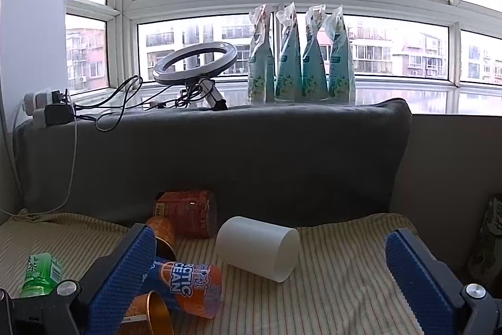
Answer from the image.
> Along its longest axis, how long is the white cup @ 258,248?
Approximately 116 mm
